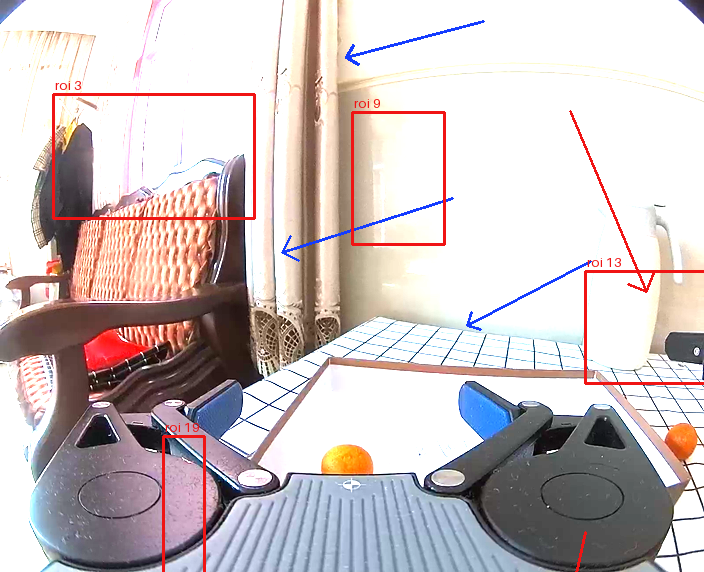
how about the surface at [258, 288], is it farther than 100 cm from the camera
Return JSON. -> {"value": false}
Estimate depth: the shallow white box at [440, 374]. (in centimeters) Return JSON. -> {"value_cm": 35.3}
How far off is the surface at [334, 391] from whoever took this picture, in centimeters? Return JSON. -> {"value_cm": 37.8}
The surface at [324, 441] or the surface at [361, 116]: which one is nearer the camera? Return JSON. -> {"value": "surface at [324, 441]"}
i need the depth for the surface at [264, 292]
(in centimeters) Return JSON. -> {"value_cm": 68.4}
